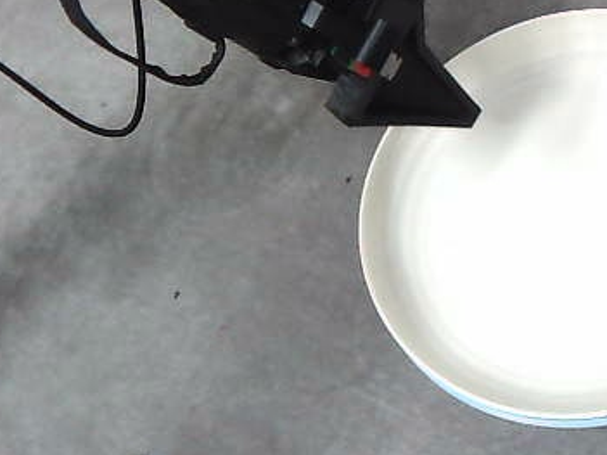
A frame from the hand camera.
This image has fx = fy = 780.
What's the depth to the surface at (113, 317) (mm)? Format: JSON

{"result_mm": 486}

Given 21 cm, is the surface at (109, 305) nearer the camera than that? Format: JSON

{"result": false}

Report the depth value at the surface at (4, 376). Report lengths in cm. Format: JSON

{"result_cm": 50.4}

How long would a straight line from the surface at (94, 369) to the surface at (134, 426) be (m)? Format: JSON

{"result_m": 0.051}

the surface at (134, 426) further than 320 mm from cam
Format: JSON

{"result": true}

